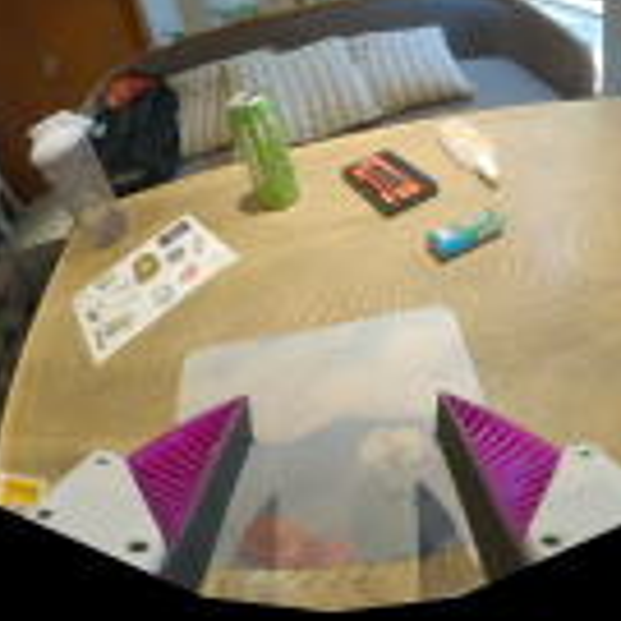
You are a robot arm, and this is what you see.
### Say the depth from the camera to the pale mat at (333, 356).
~35.5 centimeters

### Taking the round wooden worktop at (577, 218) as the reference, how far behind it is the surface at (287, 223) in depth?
~11.5 centimeters

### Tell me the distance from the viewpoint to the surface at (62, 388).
~40.3 centimeters

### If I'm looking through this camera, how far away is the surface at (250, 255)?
~47.2 centimeters

